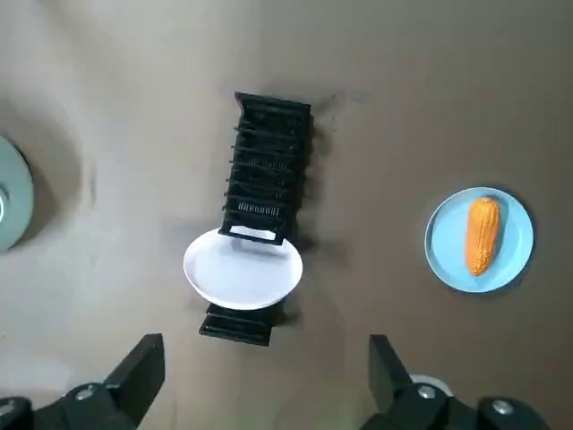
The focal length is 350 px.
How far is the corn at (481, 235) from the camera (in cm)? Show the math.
Actual span: about 13.3 cm
Edge pixels: (477, 275), (486, 198)
Apparent span = sqrt((486 - 477)^2 + (275 - 198)^2) = 78 px
Depth = focal length * actual span / apparent span = 350 * 13.3 / 78 = 59.7 cm
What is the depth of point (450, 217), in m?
0.612
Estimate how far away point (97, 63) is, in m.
0.612
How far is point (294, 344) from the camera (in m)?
0.654
